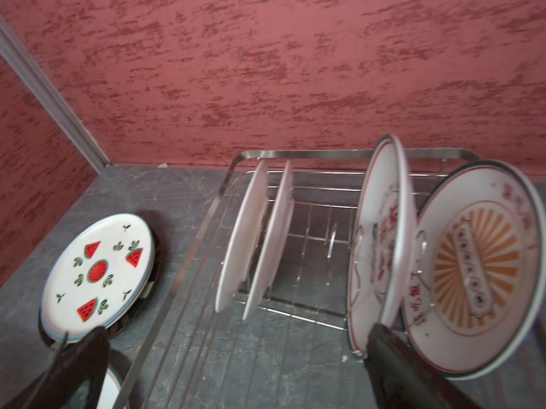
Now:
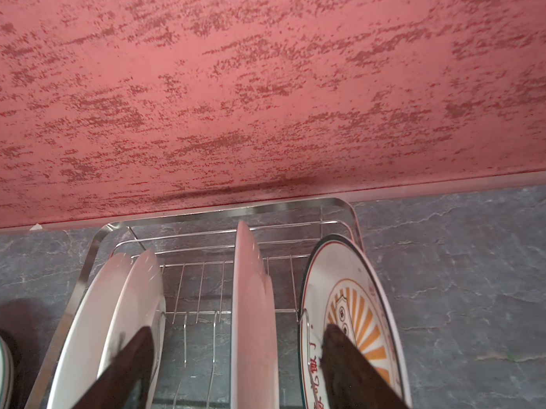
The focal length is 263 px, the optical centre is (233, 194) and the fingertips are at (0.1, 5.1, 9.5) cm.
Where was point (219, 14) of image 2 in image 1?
out of view
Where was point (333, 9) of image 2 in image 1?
out of view
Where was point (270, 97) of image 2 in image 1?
[408, 60]
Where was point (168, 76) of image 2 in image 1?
[322, 34]
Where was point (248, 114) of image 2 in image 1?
[382, 76]
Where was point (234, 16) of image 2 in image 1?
out of view
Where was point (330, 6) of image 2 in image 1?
out of view
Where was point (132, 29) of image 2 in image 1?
out of view
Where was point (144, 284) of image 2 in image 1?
[288, 189]
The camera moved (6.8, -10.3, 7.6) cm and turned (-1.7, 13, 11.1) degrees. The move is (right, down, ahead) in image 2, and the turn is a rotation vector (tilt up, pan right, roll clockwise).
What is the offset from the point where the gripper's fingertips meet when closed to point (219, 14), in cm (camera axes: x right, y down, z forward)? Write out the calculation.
Same point in image 1: out of view, so can't triangulate
Estimated depth ~ 23.6 cm
Right of the camera ~ -1.3 cm
Down from the camera ~ -15.1 cm
Offset = (right, down, depth) - fingertips = (-1.3, -15.1, 23.6) - (0.1, 5.1, 9.5) = (-1.4, -20.2, 14.1) cm
Between the fingers? no
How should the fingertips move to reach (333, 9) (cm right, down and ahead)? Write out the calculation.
Same point in image 1: out of view, so can't triangulate
Estimated depth ~ 22.9 cm
Right of the camera ~ 8.7 cm
Down from the camera ~ -15.0 cm
Offset = (right, down, depth) - fingertips = (8.7, -15.0, 22.9) - (0.1, 5.1, 9.5) = (8.6, -20.1, 13.4) cm
Between the fingers? no
